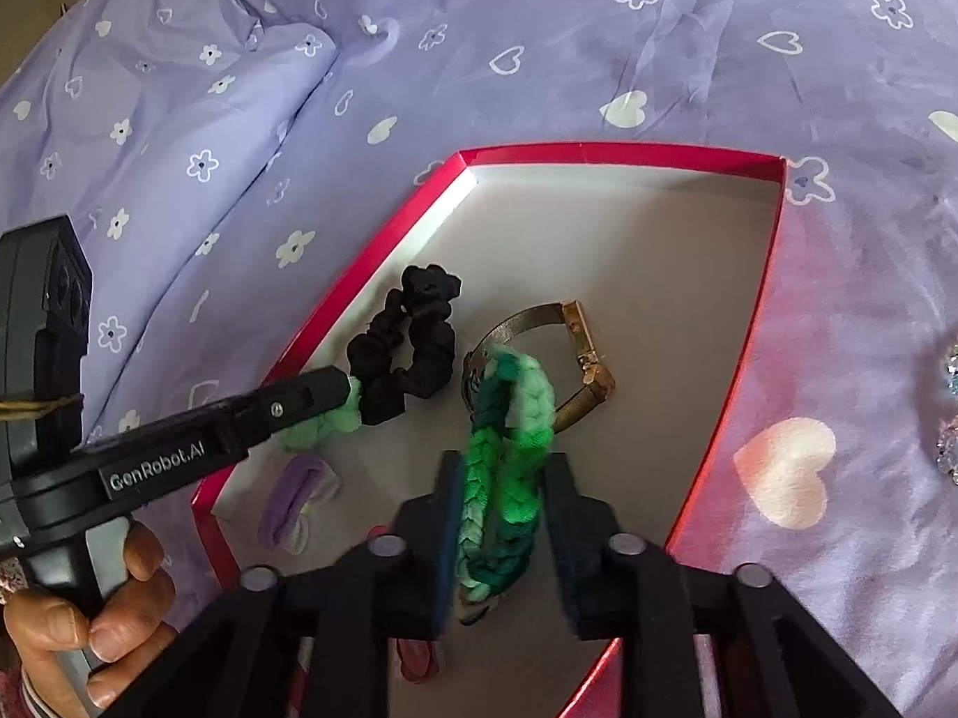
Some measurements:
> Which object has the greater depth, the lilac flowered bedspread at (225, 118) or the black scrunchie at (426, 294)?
lilac flowered bedspread
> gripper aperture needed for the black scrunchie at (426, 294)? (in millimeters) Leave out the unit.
80
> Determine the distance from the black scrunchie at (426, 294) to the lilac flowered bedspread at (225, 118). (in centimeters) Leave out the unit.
50.2
